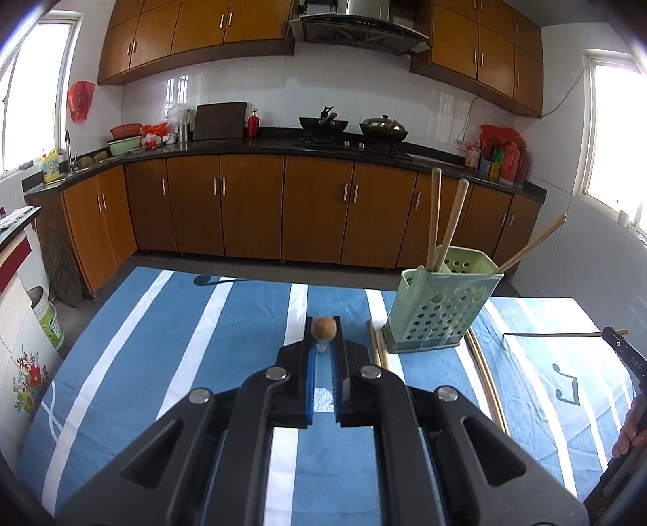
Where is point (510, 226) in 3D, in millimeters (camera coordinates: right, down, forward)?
(1378, -276, 1429)

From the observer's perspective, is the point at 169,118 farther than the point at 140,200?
Yes

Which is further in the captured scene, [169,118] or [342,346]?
[169,118]

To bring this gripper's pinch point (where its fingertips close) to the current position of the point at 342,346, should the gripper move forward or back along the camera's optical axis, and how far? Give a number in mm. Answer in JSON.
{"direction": "back", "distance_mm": 38}

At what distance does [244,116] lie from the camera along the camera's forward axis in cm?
152.8

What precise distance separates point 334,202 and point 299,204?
0.656ft

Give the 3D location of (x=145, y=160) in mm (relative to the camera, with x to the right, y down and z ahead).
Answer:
(-1115, -651, 1169)

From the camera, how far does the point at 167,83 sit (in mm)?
1343

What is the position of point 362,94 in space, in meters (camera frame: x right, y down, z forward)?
(0.297, -1.246, 1.504)

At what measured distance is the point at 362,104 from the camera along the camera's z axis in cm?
154.8

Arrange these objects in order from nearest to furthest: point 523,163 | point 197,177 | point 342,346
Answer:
point 342,346, point 197,177, point 523,163

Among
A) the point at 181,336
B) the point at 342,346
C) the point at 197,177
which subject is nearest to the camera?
the point at 342,346

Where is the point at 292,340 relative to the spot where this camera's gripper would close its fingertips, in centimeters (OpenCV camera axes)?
(-4.0, 6.9, 19.5)

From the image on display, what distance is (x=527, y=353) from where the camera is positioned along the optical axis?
0.315 meters

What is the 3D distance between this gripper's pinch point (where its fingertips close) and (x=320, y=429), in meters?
0.166

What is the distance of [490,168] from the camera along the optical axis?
1553 mm

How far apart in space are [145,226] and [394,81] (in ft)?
6.884

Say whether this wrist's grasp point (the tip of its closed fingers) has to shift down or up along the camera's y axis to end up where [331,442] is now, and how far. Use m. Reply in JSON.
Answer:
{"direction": "down", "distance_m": 0.149}

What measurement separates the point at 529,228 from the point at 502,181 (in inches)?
16.54

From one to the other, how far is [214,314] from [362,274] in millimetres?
1347

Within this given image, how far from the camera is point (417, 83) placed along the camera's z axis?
4.695ft

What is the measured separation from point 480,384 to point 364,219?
1243 millimetres

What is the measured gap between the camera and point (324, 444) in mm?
205

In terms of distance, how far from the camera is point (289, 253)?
1553 millimetres

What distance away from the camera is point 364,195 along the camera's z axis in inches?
53.46

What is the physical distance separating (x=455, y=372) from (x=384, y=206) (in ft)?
3.992

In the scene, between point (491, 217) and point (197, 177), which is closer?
point (197, 177)
